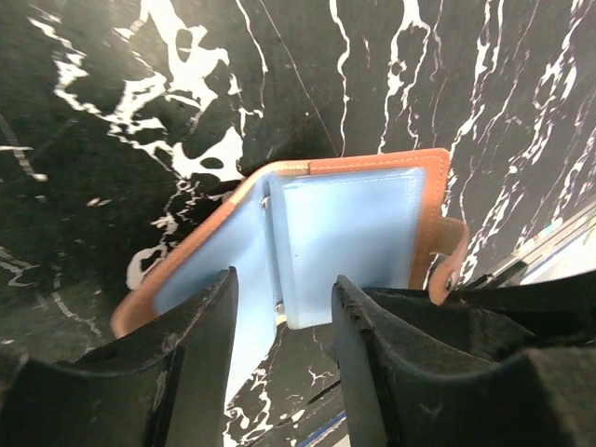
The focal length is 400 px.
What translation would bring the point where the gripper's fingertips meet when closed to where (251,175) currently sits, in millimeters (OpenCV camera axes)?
(-12, -38, 11)

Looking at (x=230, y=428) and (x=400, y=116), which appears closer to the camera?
(x=400, y=116)

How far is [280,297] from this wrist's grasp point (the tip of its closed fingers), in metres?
0.046

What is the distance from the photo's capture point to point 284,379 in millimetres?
277

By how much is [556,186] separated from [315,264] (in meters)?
0.338

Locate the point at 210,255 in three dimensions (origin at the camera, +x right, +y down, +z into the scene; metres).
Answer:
(-0.031, 0.012, 0.144)

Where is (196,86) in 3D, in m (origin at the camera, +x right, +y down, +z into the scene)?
(-0.033, -0.045, 0.130)

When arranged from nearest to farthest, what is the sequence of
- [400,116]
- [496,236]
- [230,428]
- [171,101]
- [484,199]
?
[171,101] → [400,116] → [230,428] → [484,199] → [496,236]

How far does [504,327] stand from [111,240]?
15.8 cm

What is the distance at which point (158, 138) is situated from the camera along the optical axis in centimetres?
13.2

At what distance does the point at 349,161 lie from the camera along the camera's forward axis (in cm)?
15.9

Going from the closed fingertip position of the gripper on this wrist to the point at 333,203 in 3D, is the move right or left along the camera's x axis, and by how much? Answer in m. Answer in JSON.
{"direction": "right", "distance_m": 0.020}

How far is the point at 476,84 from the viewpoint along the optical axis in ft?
0.738

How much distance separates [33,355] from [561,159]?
0.421 meters

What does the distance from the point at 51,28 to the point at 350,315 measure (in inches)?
4.11

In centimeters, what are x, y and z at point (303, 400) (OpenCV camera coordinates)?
(0.4, 14.0, 31.6)

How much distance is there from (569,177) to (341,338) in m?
0.403

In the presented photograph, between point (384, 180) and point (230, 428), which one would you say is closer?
point (384, 180)

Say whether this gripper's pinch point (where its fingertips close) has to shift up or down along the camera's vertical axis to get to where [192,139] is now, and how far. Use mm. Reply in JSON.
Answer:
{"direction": "up", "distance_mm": 48}

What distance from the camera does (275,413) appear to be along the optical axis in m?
0.299

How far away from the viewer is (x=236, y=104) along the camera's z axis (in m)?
0.143

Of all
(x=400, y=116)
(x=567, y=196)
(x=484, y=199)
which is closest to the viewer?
(x=400, y=116)

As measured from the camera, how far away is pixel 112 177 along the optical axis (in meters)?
0.129

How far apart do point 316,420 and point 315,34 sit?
12.70 inches

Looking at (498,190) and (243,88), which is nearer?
(243,88)

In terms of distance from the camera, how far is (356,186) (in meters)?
0.160

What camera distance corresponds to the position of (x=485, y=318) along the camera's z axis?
0.556ft
